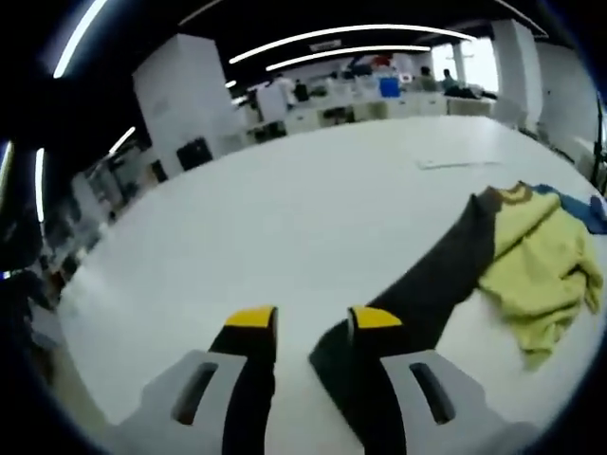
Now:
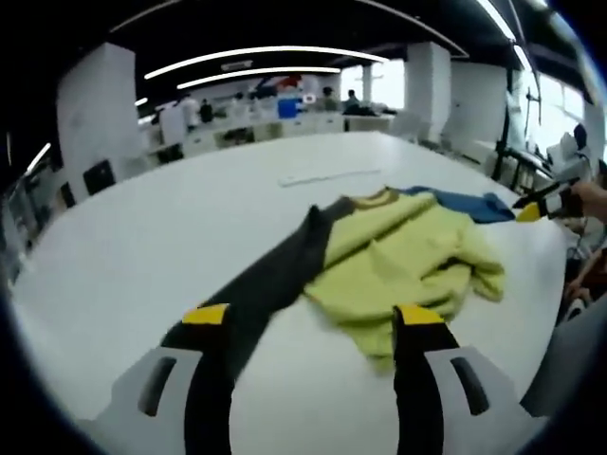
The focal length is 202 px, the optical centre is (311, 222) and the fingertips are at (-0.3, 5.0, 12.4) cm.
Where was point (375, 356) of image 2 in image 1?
[527, 351]
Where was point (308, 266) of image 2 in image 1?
[481, 258]
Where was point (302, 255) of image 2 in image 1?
[473, 245]
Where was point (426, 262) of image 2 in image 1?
[562, 265]
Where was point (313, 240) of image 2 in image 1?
[479, 230]
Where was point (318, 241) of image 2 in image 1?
[484, 232]
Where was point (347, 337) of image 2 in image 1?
[509, 331]
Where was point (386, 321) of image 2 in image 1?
[538, 318]
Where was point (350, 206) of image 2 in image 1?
[497, 198]
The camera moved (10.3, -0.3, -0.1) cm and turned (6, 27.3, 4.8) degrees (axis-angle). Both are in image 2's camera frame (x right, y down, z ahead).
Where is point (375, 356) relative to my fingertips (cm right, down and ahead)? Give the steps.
In image 1: (527, 351)
Lens distortion: too large to triangulate
Depth by eye ≈ 14.4 cm
Right of the camera ≈ 5.8 cm
Down from the camera ≈ 12.0 cm
From the fingertips = (right, down, depth) − fingertips = (5.8, 12.0, 14.4) − (-0.3, 5.0, 12.4) = (6.1, 7.0, 2.0) cm
Would closing now pinch that exact spot? no
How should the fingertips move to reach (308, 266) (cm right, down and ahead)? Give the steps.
In image 1: (481, 258)
Lens distortion: too large to triangulate
Depth by eye ≈ 22.7 cm
Right of the camera ≈ -0.3 cm
Down from the camera ≈ 5.1 cm
From the fingertips = (right, down, depth) − fingertips = (-0.3, 5.1, 22.7) − (-0.3, 5.0, 12.4) = (0.0, 0.1, 10.3) cm
Would closing now pinch that exact spot? no
